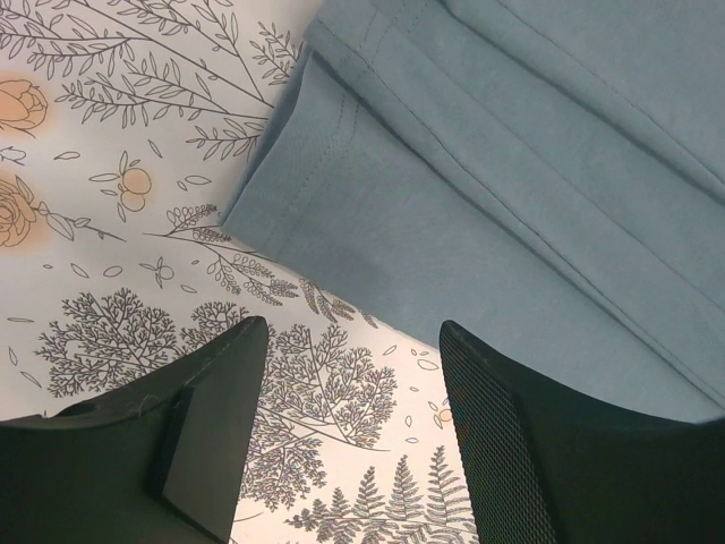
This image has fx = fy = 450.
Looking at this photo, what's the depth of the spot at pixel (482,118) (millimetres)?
176 millimetres.
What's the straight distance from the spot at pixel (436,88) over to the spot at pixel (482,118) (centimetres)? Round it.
2 centimetres.
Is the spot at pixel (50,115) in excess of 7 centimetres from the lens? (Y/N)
Y.
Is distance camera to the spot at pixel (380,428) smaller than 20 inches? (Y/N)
Y.
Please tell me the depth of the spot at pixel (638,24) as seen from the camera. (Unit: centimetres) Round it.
17 centimetres.
